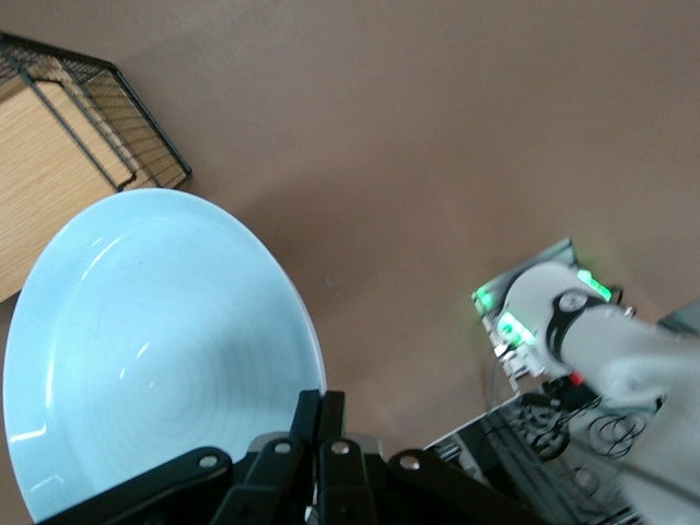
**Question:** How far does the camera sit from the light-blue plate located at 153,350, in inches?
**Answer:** About 7.8 in

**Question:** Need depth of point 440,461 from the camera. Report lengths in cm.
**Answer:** About 11.1 cm

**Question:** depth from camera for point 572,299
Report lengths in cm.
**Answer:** About 61.0 cm

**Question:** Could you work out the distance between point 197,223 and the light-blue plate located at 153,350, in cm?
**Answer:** About 6.6 cm

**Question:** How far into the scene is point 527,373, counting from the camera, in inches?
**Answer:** About 32.0 in

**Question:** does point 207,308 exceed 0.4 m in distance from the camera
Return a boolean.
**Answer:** False

